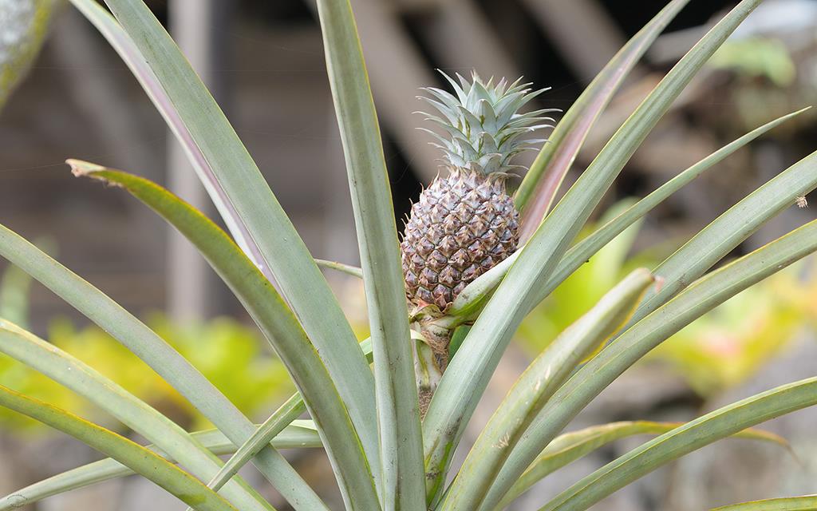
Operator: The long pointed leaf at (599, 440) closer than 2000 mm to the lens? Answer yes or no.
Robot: Yes.
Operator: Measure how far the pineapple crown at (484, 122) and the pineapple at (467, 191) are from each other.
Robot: Estimated: 63 mm.
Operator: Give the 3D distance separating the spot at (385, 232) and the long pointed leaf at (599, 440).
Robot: I'd say 385 mm.
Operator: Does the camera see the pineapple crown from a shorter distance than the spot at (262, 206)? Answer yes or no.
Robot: No.
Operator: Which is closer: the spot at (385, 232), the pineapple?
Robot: The spot at (385, 232) is closer to the camera.
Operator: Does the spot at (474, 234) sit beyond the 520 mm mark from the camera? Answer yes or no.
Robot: Yes.
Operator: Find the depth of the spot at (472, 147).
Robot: The depth is 990 mm.
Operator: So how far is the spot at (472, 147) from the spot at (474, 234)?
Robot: It's about 87 mm.
